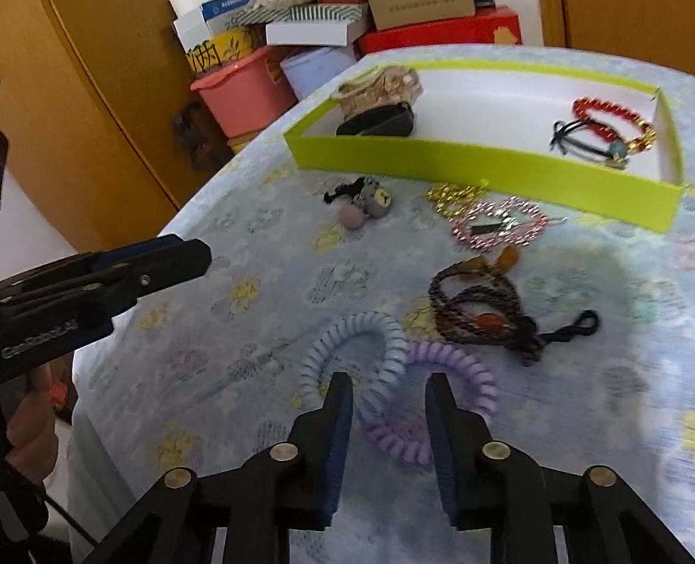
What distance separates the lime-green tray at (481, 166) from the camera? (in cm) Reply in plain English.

From the viewpoint of this photo, the lime-green tray at (481, 166) is 18.3 centimeters away.

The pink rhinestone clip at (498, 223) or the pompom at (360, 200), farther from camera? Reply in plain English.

Of the pink rhinestone clip at (498, 223) and the pompom at (360, 200), the more distant from the viewpoint is the pompom.

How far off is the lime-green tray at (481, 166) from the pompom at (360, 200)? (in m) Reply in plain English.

In the real scene, the pompom at (360, 200) and the lime-green tray at (481, 166) are separated by 0.073 meters, point to point.

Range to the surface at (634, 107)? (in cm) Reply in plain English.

From the lens, the surface at (634, 107) is about 19.0 centimeters away.

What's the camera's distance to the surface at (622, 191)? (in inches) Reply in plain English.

The surface at (622, 191) has a depth from the camera of 5.3 inches.

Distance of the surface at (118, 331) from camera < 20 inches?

Yes

